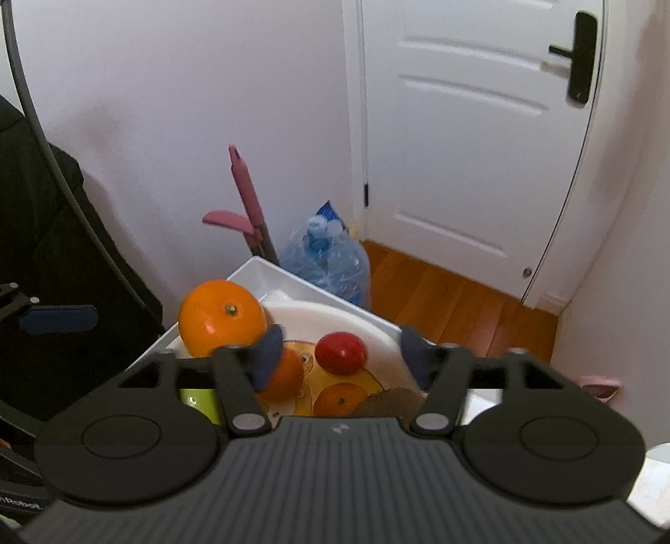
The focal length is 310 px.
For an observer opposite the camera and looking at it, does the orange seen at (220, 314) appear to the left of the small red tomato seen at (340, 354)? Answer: No
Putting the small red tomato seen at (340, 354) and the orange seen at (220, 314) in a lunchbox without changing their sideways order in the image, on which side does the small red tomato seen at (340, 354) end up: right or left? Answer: Right
